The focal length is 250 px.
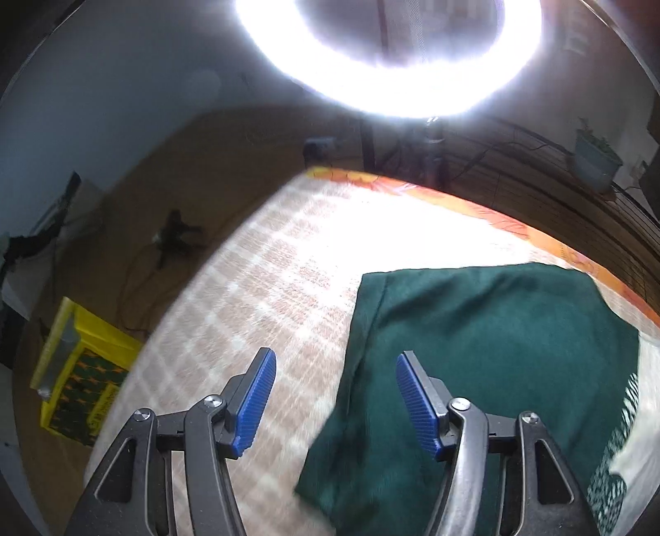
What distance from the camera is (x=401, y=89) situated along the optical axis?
6.44 inches

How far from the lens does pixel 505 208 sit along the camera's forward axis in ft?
2.08

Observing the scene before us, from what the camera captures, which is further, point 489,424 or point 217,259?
point 217,259

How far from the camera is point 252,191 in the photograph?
2.819ft

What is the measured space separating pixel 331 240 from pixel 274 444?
193 millimetres

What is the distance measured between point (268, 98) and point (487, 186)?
146.8 centimetres

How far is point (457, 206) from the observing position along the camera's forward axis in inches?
9.57

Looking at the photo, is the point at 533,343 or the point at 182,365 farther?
the point at 182,365

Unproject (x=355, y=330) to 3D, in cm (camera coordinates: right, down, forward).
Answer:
(1.7, 3.7, 19.2)

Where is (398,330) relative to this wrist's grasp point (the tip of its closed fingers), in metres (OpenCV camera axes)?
(0.049, -0.001, 0.057)

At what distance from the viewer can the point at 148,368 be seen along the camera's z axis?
0.707 ft

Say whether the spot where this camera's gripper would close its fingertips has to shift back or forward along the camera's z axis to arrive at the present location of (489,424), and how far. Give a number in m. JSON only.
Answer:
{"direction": "back", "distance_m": 0.066}

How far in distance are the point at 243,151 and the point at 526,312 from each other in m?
1.29

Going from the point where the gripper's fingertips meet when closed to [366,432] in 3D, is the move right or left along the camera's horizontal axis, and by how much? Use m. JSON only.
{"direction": "right", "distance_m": 0.021}

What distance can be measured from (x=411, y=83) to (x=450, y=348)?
8.60 inches

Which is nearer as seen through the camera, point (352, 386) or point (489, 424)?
point (489, 424)

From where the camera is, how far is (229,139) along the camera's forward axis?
1.22 metres

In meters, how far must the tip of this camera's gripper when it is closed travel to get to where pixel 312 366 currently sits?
0.06

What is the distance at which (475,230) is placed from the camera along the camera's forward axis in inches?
8.69

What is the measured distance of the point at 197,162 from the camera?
3.784 ft

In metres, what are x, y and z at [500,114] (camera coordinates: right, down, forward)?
(0.533, -0.535, 0.534)

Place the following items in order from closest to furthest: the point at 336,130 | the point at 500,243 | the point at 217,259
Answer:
the point at 500,243
the point at 217,259
the point at 336,130

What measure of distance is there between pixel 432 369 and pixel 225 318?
0.19 metres

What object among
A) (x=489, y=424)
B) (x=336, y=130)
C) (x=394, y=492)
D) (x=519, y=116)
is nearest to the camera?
(x=489, y=424)

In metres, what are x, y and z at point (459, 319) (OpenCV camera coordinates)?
(0.097, 0.028, 0.176)

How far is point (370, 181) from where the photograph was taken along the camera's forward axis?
0.963ft

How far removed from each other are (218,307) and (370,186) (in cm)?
21.9
